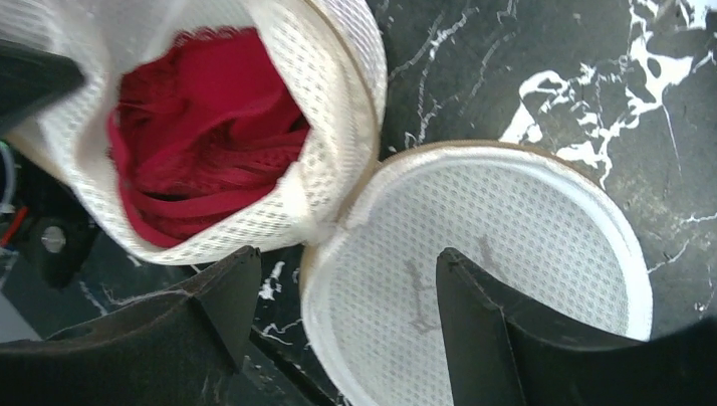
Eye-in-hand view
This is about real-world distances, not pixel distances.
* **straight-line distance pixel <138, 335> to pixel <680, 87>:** 9.1 inches
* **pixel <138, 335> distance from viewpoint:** 2.9 inches
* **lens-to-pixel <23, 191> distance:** 13.1 inches
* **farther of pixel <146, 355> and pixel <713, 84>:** pixel <713, 84>
